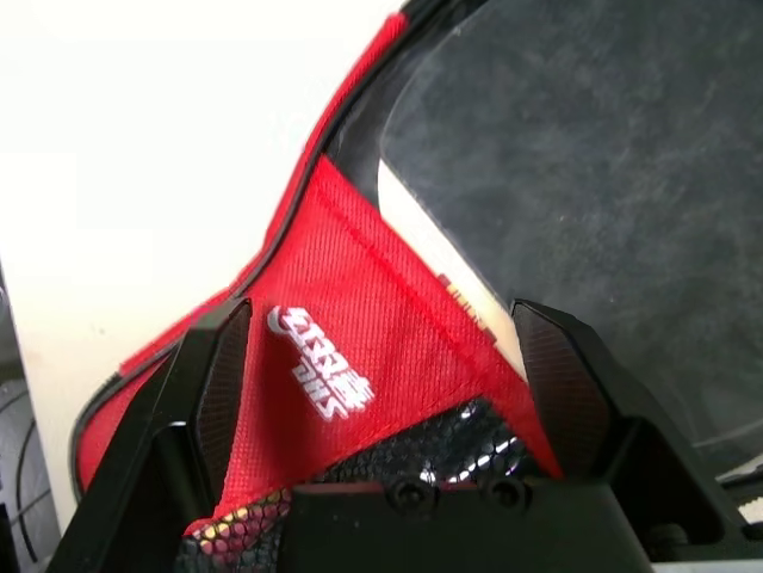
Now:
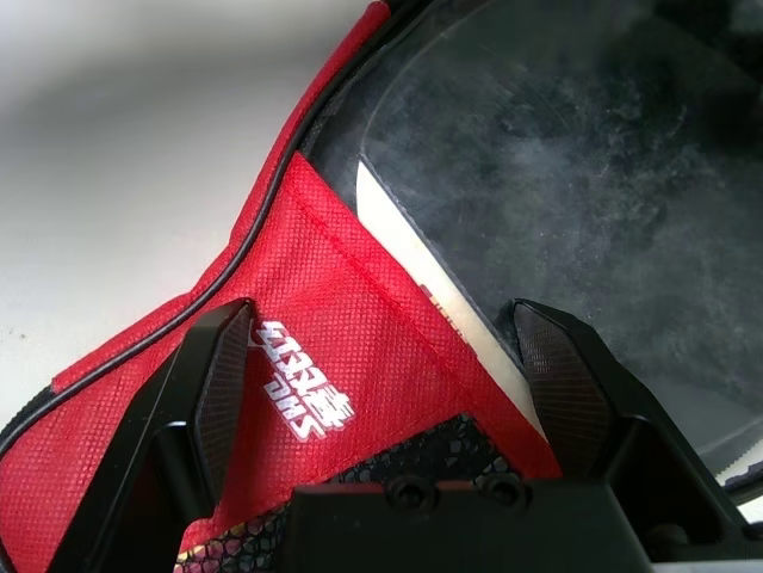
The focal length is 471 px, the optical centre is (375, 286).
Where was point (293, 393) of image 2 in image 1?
[319, 376]
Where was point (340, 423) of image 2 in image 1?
[361, 404]
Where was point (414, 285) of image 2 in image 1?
[430, 275]
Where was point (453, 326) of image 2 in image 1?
[470, 313]
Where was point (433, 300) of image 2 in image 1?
[451, 288]
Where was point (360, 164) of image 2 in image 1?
[380, 161]
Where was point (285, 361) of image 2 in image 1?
[310, 346]
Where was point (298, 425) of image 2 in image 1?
[323, 406]
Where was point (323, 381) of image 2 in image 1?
[345, 366]
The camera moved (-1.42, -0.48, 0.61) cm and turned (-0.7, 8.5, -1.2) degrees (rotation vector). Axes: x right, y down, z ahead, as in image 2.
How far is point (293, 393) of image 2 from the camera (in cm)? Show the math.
Match in image 1: (319, 376)
Lens distortion: small
With the camera's turn undone = (319, 376) rotated by (0.7, -8.5, 1.2) degrees = (245, 371)
Parallax in x = 245 - 293 = -48 px
Pixels from centre = 245 - 375 = -130 px
Depth = (focal length × move right - pixels from centre × move ahead) / parallax = (471 × (-1.42) - (-130) × 0.61) / (-48) = (-668.82 - (-79.3)) / (-48) = -589.52 / (-48) = 12.3 cm
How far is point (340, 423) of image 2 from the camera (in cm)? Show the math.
Match in image 1: (361, 404)
Lens distortion: small
With the camera's turn undone = (361, 404) rotated by (0.7, -8.5, 1.2) degrees = (288, 399)
Parallax in x = 288 - 340 = -52 px
Pixels from centre = 288 - 375 = -87 px
Depth = (focal length × move right - pixels from centre × move ahead) / parallax = (471 × (-1.42) - (-87) × 0.61) / (-52) = (-668.82 - (-53.07)) / (-52) = -615.75 / (-52) = 11.8 cm
